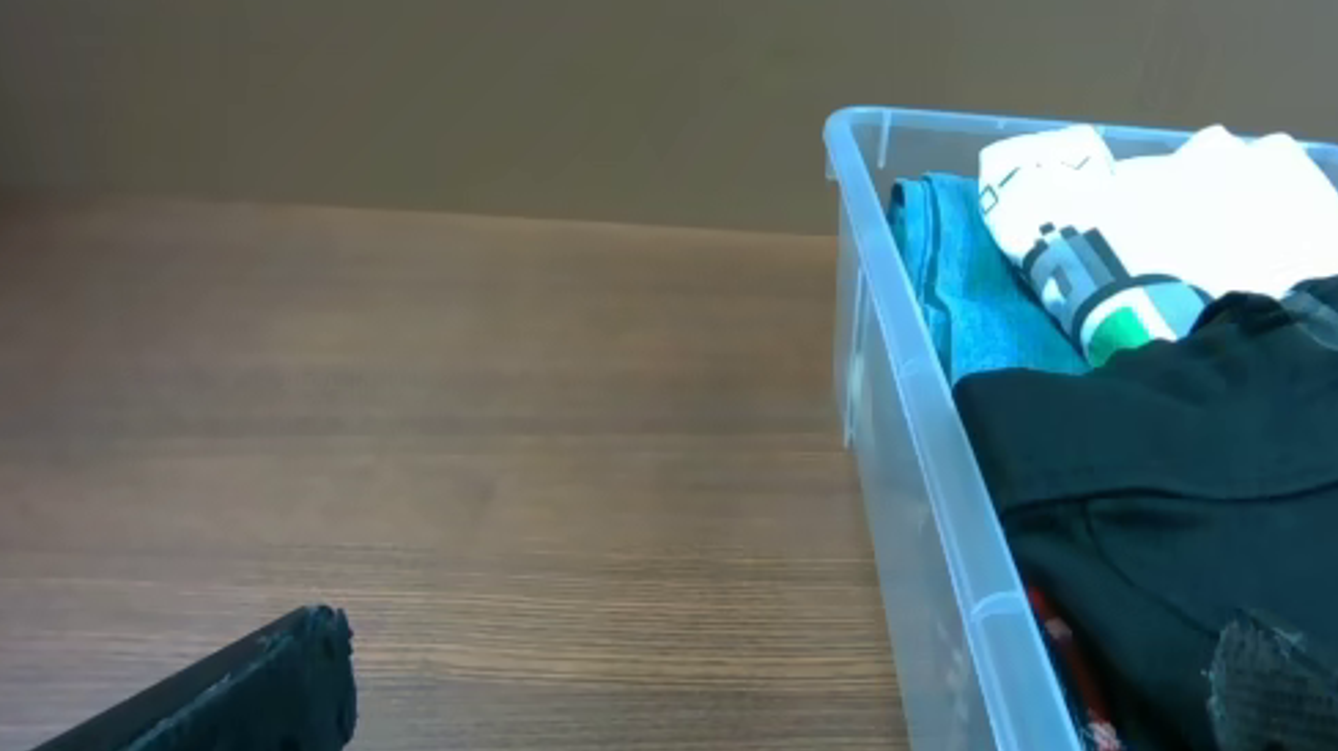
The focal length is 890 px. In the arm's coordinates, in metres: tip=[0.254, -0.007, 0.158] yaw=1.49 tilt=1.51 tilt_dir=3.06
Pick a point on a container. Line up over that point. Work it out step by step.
Container: pixel (955, 549)
Going straight down, the gripper lands: below the picture
Error right in the picture ≈ 0.038 m
Error up in the picture ≈ 0.065 m
Picture right, in the arm's axes = (cos(yaw), sin(yaw)) = (cos(1.49), sin(1.49)) = (0.081, 0.997)
Picture up, in the arm's axes = (-sin(yaw), cos(yaw)) = (-0.997, 0.081)
Move = error right × picture right + error up × picture up = 0.038 × (0.081, 0.997) + 0.065 × (-0.997, 0.081) = (-0.062, 0.043) m
Target = tip + move = (0.254, -0.007) + (-0.062, 0.043) = (0.192, 0.036) m
Distance to move = √((-0.062)² + 0.043²) = 0.075 m
Lined up to begin with (within 0.02 m)? 0.075 ≥ 0.02, so no
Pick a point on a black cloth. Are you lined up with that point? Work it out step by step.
Black cloth: pixel (1215, 486)
Going straight down, the gripper lands: below the picture
Error right in the picture ≈ 0.098 m
Error up in the picture ≈ 0.088 m
Picture right, in the arm's axes = (cos(yaw), sin(yaw)) = (cos(1.49), sin(1.49)) = (0.081, 0.997)
Picture up, in the arm's axes = (-sin(yaw), cos(yaw)) = (-0.997, 0.081)
Move = error right × picture right + error up × picture up = 0.098 × (0.081, 0.997) + 0.088 × (-0.997, 0.081) = (-0.080, 0.105) m
Target = tip + move = (0.254, -0.007) + (-0.080, 0.105) = (0.174, 0.098) m
Distance to move = √((-0.080)² + 0.105²) = 0.132 m
Lined up (within 0.02 m)? 0.132 ≥ 0.02, so no
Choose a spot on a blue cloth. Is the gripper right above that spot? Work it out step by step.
Blue cloth: pixel (991, 324)
Going straight down, the gripper lands: below the picture
Error right in the picture ≈ 0.084 m
Error up in the picture ≈ 0.231 m
Picture right, in the arm's axes = (cos(yaw), sin(yaw)) = (cos(1.49), sin(1.49)) = (0.081, 0.997)
Picture up, in the arm's axes = (-sin(yaw), cos(yaw)) = (-0.997, 0.081)
Move = error right × picture right + error up × picture up = 0.084 × (0.081, 0.997) + 0.231 × (-0.997, 0.081) = (-0.224, 0.102) m
Target = tip + move = (0.254, -0.007) + (-0.224, 0.102) = (0.030, 0.095) m
Distance to move = √((-0.224)² + 0.102²) = 0.246 m
Lined up (within 0.02 m)? 0.246 ≥ 0.02, so no
